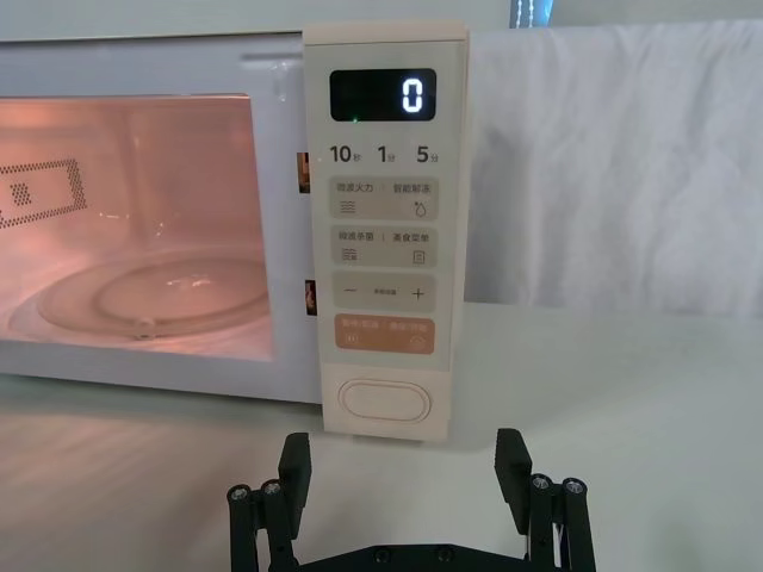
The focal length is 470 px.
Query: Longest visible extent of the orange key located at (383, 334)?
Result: It measures roughly 6 centimeters.
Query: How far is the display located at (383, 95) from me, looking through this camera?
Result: That's 23 centimeters.
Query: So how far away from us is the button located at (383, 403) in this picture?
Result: About 29 centimeters from the camera.
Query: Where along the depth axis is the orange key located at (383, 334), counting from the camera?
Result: Approximately 27 centimeters.
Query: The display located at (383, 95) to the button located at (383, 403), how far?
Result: Around 18 centimeters.
